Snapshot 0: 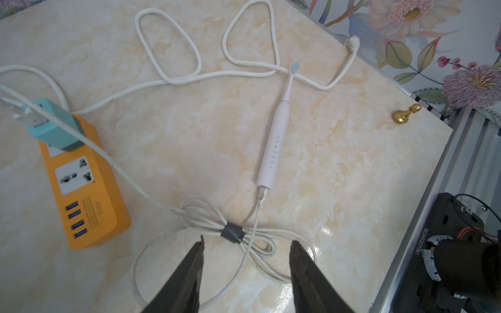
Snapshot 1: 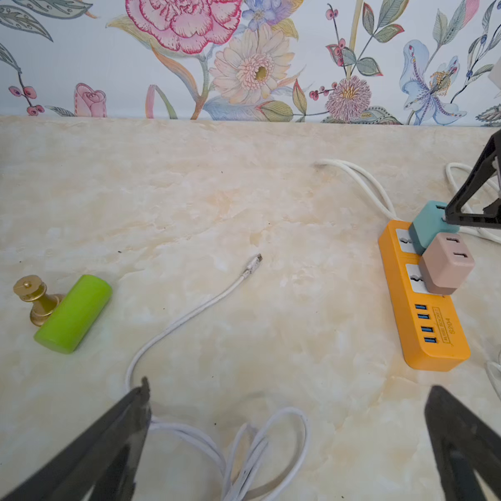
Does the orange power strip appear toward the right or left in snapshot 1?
right
